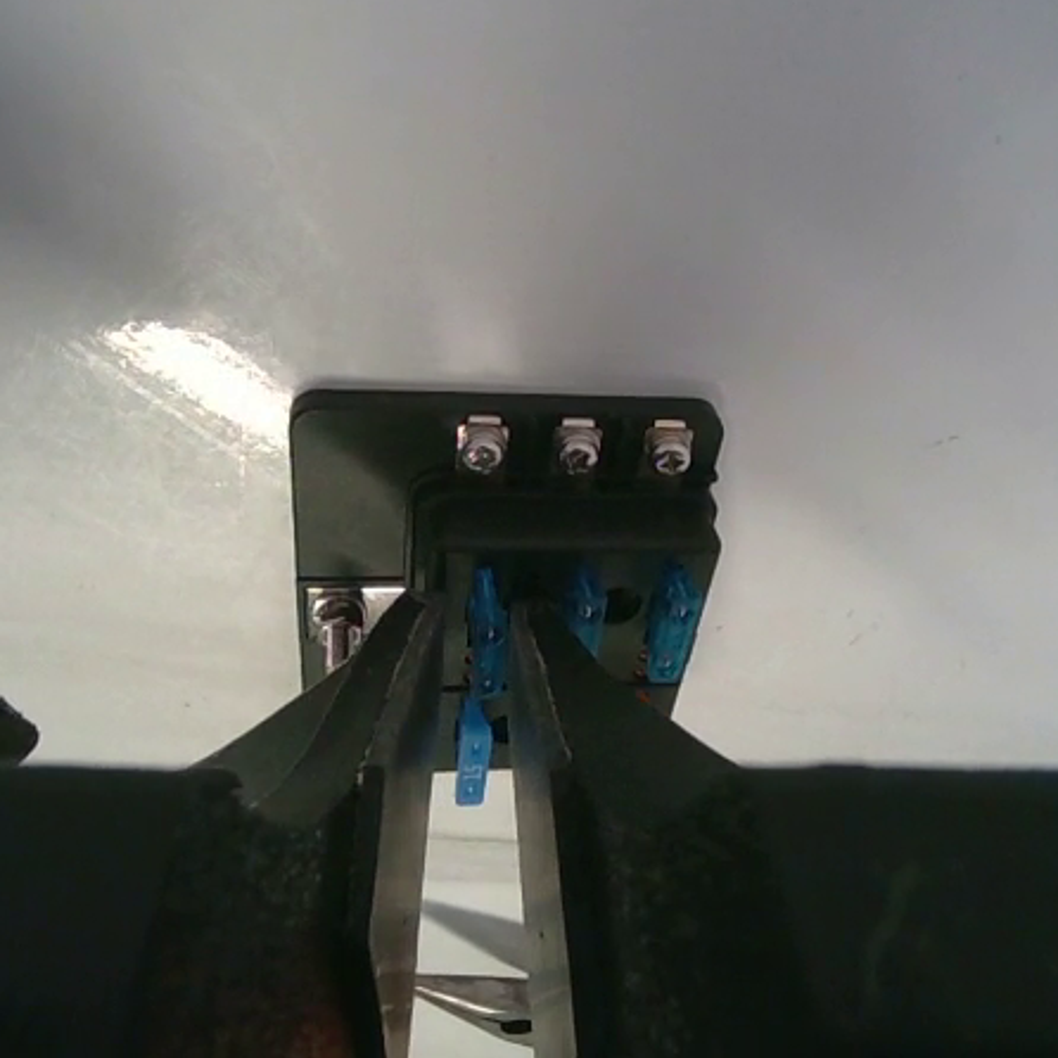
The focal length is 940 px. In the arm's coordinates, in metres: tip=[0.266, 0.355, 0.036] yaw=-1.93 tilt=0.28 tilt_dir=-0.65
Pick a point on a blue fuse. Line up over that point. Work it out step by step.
Blue fuse: pixel (677, 606)
Going straight down, the gripper lands at: (455, 612)
Gap right in the image: about 0.033 m
Gap up in the image: about 0.006 m
Image right, in the arm's axes = (cos(yaw), sin(yaw)) = (cos(-1.93), sin(-1.93)) = (-0.352, -0.936)
Image up, in the arm's axes = (-sin(yaw), cos(yaw)) = (0.936, -0.352)
Move = gap right * image right + gap up * image up = 0.033 * (-0.352, -0.936) + 0.006 * (0.936, -0.352) = (-0.006, -0.033) m
Target = tip + move = (0.266, 0.355) + (-0.006, -0.033) = (0.260, 0.322) m
Length of the move = sqrt((-0.006)^2 + (-0.033)^2) = 0.034 m
Already lined up (within 0.02 m)? 0.034 >= 0.02, so no
